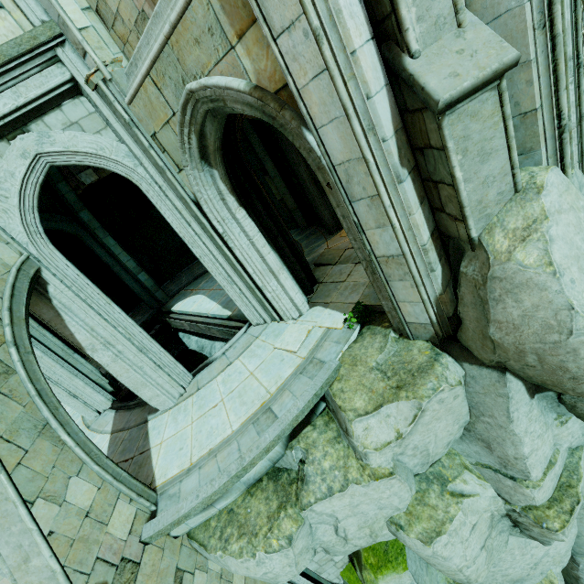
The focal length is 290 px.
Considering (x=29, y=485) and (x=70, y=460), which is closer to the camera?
(x=29, y=485)

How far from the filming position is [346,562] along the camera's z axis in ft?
28.7

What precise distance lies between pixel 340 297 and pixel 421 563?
6887 millimetres

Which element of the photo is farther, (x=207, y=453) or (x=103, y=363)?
(x=103, y=363)

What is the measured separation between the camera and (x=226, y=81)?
380cm

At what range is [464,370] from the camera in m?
4.73

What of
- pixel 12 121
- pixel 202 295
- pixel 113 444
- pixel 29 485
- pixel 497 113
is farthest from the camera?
pixel 202 295

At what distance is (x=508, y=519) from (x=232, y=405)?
18.4 feet

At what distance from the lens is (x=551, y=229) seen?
10.4ft

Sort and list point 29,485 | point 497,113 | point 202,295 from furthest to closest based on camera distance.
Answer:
point 202,295 → point 29,485 → point 497,113

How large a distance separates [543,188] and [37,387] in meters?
7.43

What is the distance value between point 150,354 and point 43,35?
6268 millimetres

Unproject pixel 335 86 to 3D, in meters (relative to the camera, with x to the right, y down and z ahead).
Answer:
(0.46, -2.16, 3.07)

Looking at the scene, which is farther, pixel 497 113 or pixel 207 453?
pixel 207 453

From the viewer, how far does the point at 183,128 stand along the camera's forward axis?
16.1ft

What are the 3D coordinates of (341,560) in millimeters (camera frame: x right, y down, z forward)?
(1470, 7931, 8650)

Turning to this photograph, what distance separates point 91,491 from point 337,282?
255 inches

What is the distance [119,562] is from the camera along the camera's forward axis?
4457 millimetres

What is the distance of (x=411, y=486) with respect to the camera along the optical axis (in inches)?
194

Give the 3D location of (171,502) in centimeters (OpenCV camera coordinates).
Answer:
(-215, 377, 523)

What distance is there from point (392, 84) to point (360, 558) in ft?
32.1

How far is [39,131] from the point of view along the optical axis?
5.35 m

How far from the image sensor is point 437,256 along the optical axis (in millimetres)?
4313
